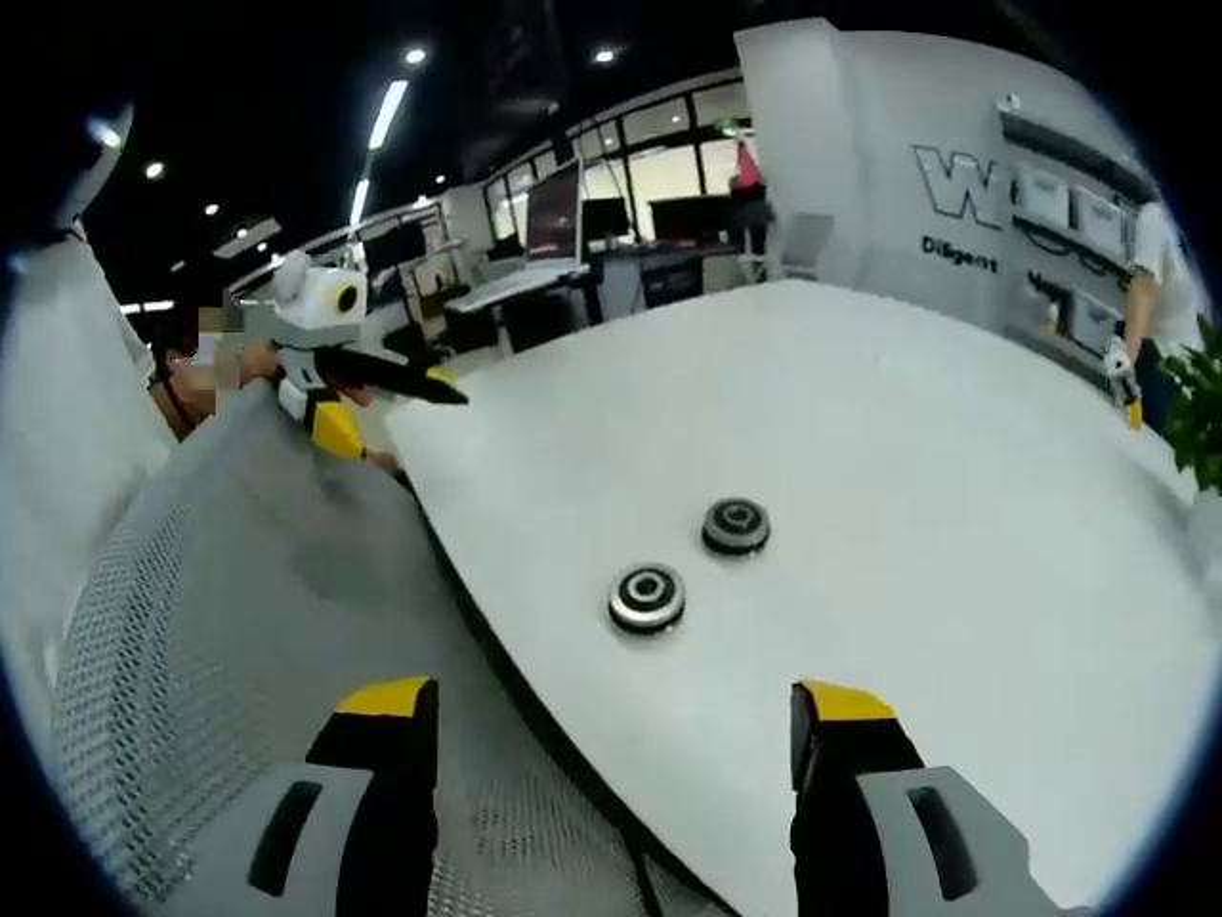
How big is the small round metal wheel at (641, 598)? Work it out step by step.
Physical size: about 4.0 cm
Opposite edges: (610, 598), (684, 598)
Apparent size = 684 - 610 = 74 px
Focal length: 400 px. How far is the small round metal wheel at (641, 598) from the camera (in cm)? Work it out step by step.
Depth = focal length * physical size / apparent size = 400 * 4.0 / 74 = 21.6 cm
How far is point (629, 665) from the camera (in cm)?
19.4
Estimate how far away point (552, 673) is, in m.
0.195
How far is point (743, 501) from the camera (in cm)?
25.3
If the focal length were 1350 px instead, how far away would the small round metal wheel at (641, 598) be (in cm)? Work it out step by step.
Depth = focal length * physical size / apparent size = 1350 * 4.0 / 74 = 73.0 cm
